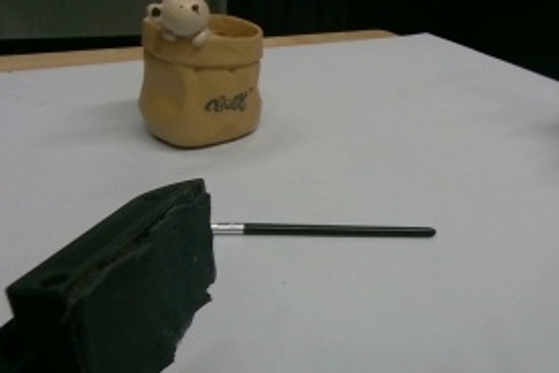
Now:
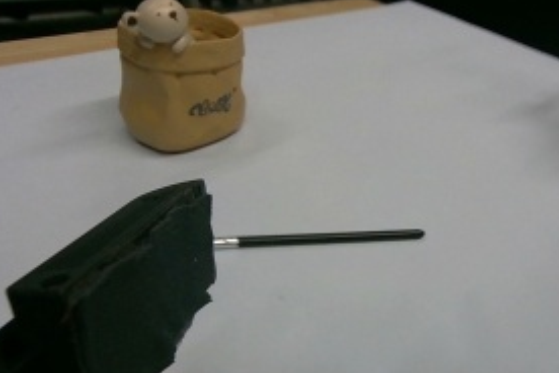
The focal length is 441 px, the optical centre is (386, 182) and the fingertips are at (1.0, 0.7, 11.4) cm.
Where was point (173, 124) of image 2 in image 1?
[189, 118]
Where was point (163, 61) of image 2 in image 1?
[182, 55]
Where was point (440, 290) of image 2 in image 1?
[450, 286]
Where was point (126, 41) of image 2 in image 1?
[150, 36]
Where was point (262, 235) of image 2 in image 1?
[270, 223]
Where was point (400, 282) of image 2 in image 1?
[408, 276]
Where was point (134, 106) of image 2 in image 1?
[153, 100]
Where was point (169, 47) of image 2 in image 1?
[189, 40]
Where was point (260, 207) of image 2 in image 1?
[269, 200]
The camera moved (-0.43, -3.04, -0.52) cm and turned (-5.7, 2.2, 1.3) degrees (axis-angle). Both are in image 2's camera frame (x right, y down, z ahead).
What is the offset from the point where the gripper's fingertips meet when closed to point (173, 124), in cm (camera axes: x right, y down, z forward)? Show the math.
Match in image 1: (189, 118)
Lens distortion: small
With the camera's turn undone = (189, 118) rotated by (5.7, -2.2, -1.3) degrees = (162, 76)
Shift in y = 76 - 124 = -48 px
Pixels from centre = 76 - 182 = -106 px
Depth = (focal length * move down - pixels from centre * move ahead) / shift = (441 * (-3.04) - (-106) * (-0.52)) / (-48) = (-1340.64 - 55.12) / (-48) = -1395.76 / (-48) = 29.1 cm
Right of the camera = (x - centre x) * depth / focal length = (173 - 386) * 29.1 / 441 = -14.1 cm
Down from the camera = (y - centre y) * depth / focal length = (124 - 182) * 29.1 / 441 = -3.8 cm
Offset = (right, down, depth) - fingertips = (-14.1, -3.8, 29.1) - (1.0, 0.7, 11.4) = (-15.1, -4.5, 17.7) cm
If I closed now, would that point be between the fingertips? no
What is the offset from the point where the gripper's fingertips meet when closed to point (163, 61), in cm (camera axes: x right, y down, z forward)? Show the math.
Match in image 1: (182, 55)
Lens distortion: small
With the camera's turn undone = (182, 55) rotated by (5.7, -2.2, -1.3) degrees = (150, 8)
Shift in y = 8 - 61 = -53 px
Pixels from centre = 8 - 182 = -174 px
Depth = (focal length * move down - pixels from centre * move ahead) / shift = (441 * (-3.04) - (-174) * (-0.52)) / (-53) = (-1340.64 - 90.48) / (-53) = -1431.12 / (-53) = 27.0 cm
Right of the camera: about -13.8 cm
Down from the camera: about -7.5 cm
Offset = (right, down, depth) - fingertips = (-13.8, -7.5, 27.0) - (1.0, 0.7, 11.4) = (-14.8, -8.2, 15.6) cm
If I closed now, would that point be between the fingertips? no
